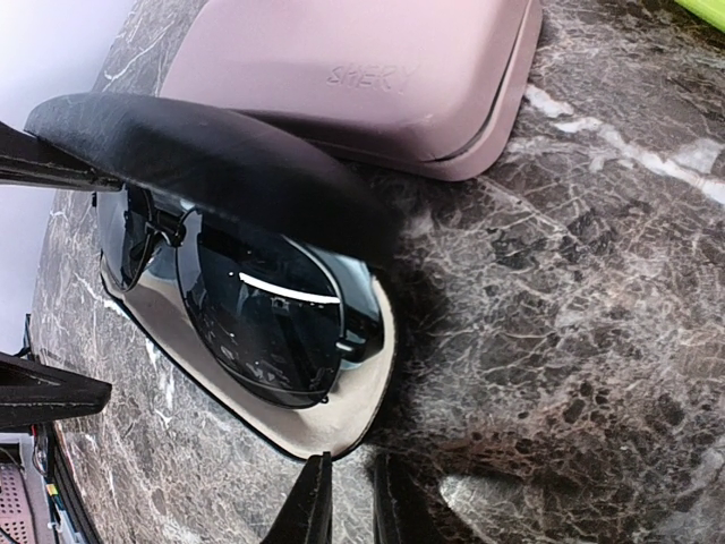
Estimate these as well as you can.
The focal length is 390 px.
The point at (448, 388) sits 91 millimetres from the camera.
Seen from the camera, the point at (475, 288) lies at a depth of 92 millimetres.
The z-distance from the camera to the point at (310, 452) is 94 millimetres.
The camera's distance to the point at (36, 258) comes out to 486 millimetres.
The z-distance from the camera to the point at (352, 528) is 99 millimetres.
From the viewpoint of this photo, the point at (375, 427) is 101 millimetres away.
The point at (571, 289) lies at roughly 78 millimetres from the camera.
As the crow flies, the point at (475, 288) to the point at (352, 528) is 79 millimetres.
